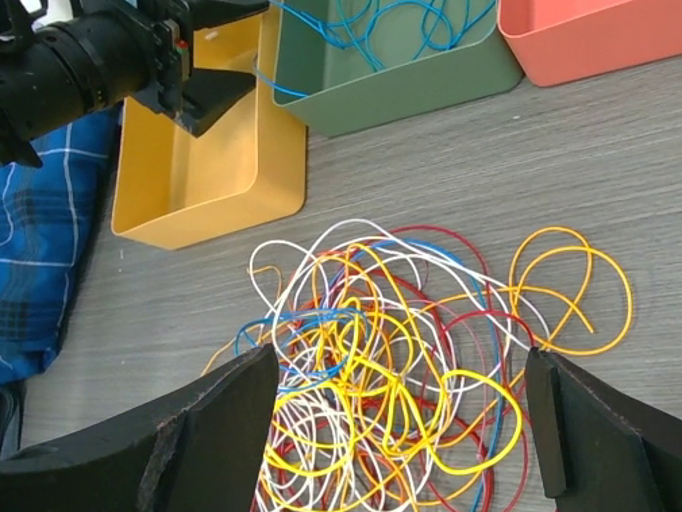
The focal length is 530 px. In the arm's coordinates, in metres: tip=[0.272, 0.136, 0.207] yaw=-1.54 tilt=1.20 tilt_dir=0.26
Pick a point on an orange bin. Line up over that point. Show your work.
Orange bin: at (573, 29)
Where the gripper would land: (572, 408)
Gap right in the image: about 0.030 m
Gap up in the image: about 0.204 m
Image right, in the arm's axes = (cos(yaw), sin(yaw)) = (cos(-1.54), sin(-1.54)) = (0.031, -1.000)
Image up, in the arm's axes = (-sin(yaw), cos(yaw)) = (1.000, 0.031)
Move = gap right * image right + gap up * image up = 0.030 * (0.031, -1.000) + 0.204 * (1.000, 0.031) = (0.205, -0.024) m
Goal = tip + move = (0.272, 0.136) + (0.205, -0.024) = (0.477, 0.112) m
Length of the move = sqrt(0.205^2 + (-0.024)^2) = 0.206 m
Lined up already (within 0.02 m)? 0.206 >= 0.02, so no
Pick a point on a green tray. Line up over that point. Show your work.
Green tray: at (350, 99)
Where the gripper would land: (572, 408)
Gap right in the image: about -0.129 m
Gap up in the image: about 0.219 m
Image right, in the arm's axes = (cos(yaw), sin(yaw)) = (cos(-1.54), sin(-1.54)) = (0.031, -1.000)
Image up, in the arm's axes = (-sin(yaw), cos(yaw)) = (1.000, 0.031)
Move = gap right * image right + gap up * image up = -0.129 * (0.031, -1.000) + 0.219 * (1.000, 0.031) = (0.215, 0.136) m
Goal = tip + move = (0.272, 0.136) + (0.215, 0.136) = (0.487, 0.272) m
Length of the move = sqrt(0.215^2 + 0.136^2) = 0.254 m
Lined up already (within 0.02 m)? 0.254 >= 0.02, so no
